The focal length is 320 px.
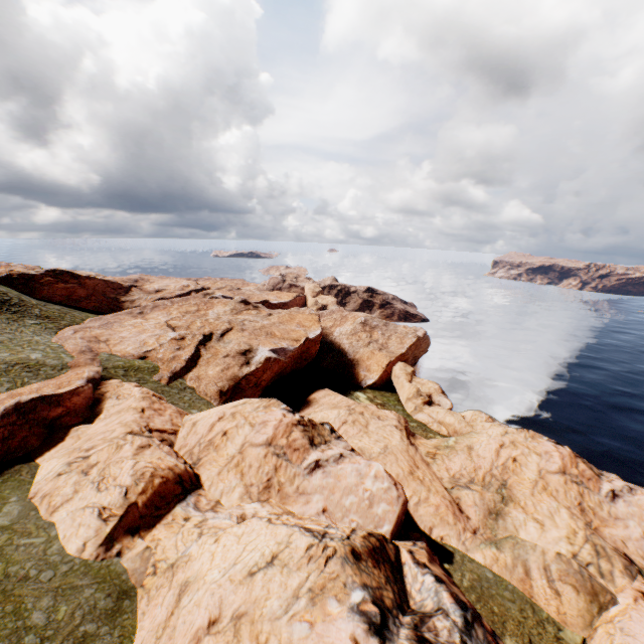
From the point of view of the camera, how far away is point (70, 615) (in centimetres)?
1294

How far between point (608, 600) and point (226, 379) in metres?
35.4

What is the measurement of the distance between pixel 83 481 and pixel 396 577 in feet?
60.4

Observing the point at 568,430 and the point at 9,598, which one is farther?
the point at 568,430

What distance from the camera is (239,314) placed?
215 feet

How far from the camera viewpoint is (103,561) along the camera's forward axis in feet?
50.5

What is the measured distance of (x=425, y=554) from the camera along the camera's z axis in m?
16.5

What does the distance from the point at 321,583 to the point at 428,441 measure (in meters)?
26.3

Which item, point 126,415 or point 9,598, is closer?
point 9,598

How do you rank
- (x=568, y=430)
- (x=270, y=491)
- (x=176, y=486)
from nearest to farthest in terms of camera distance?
(x=176, y=486)
(x=270, y=491)
(x=568, y=430)

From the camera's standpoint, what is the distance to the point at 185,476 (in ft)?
68.3

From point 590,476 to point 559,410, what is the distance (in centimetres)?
3229

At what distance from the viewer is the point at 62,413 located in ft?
84.6

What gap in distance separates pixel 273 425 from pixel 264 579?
42.4ft

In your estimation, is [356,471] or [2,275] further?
[2,275]

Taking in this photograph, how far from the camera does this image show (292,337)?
1988 inches

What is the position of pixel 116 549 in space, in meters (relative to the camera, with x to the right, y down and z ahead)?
(-10.23, 11.32, 16.00)

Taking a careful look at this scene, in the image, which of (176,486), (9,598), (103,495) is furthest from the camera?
(176,486)

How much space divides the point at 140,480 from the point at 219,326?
110ft

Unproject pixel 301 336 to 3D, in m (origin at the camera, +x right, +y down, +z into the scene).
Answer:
(-3.22, 2.28, 50.28)

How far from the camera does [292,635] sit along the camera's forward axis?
33.5ft

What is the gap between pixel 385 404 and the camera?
4981 centimetres

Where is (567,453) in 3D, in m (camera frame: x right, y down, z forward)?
(22.27, 11.93, 29.27)
